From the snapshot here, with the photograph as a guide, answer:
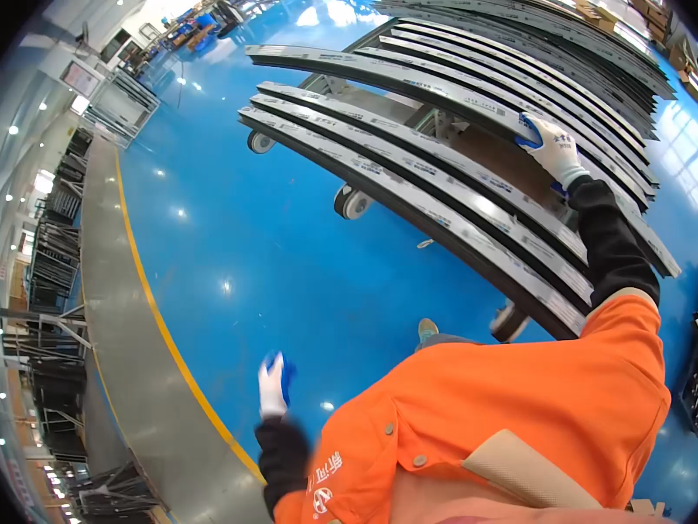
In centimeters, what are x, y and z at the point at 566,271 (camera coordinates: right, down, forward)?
(41.6, 1.4, 38.7)

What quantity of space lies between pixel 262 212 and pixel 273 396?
65.02 inches

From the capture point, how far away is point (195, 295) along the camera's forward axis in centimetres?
205.0

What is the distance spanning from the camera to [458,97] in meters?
0.378

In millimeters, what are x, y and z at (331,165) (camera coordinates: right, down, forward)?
(-44, -243, 639)

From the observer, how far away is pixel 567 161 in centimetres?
30.0

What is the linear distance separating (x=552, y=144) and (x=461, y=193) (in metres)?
0.220

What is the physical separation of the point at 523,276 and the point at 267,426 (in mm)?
565

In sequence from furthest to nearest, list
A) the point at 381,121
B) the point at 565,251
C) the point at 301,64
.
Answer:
the point at 381,121 → the point at 301,64 → the point at 565,251

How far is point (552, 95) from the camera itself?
0.467 meters

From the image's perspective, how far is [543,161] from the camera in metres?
0.336

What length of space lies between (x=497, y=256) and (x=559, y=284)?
14.4 centimetres

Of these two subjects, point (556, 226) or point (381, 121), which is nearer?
point (556, 226)

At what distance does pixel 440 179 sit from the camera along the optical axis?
0.520 m

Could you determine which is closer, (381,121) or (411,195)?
(411,195)

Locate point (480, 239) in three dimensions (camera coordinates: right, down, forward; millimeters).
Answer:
(252, -44, 466)

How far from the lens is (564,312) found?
374 mm

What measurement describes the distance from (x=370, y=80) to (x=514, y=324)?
58.0 centimetres

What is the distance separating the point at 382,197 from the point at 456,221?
17.1 cm

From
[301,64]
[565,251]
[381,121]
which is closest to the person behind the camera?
[565,251]

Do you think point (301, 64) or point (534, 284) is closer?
point (534, 284)

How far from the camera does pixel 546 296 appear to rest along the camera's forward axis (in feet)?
1.307

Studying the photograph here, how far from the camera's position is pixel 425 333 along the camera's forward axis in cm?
123.9
